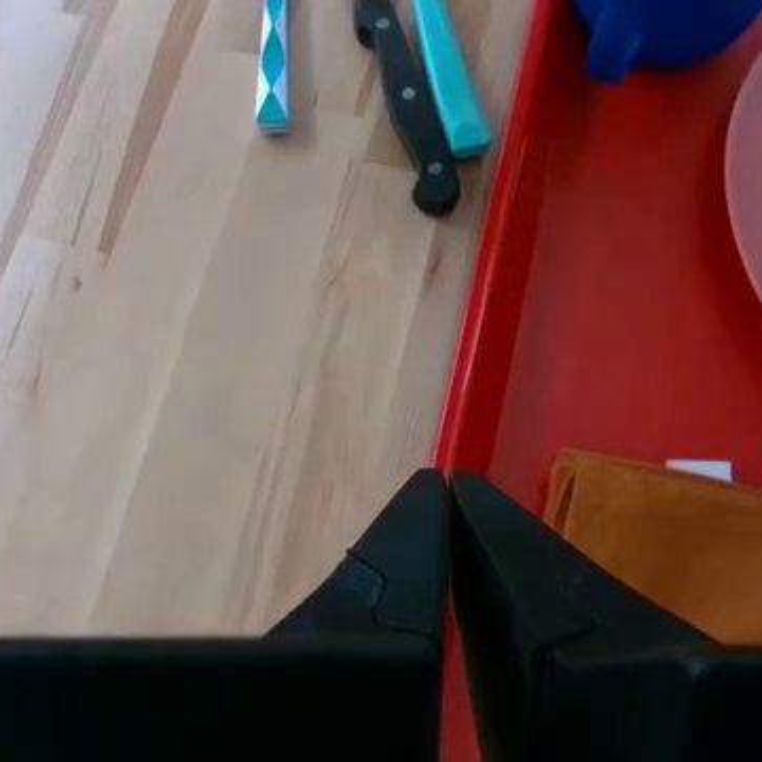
**Question:** If someone crossed the blue mug located at (676, 34) over to the gripper's opposite side, would it move right or left as seen by the camera?
**Answer:** Left

**Question:** Are both of these false from the camera's view: 'the blue mug located at (676, 34) is right of the gripper' and 'the gripper is left of the blue mug located at (676, 34)'?
**Answer:** No

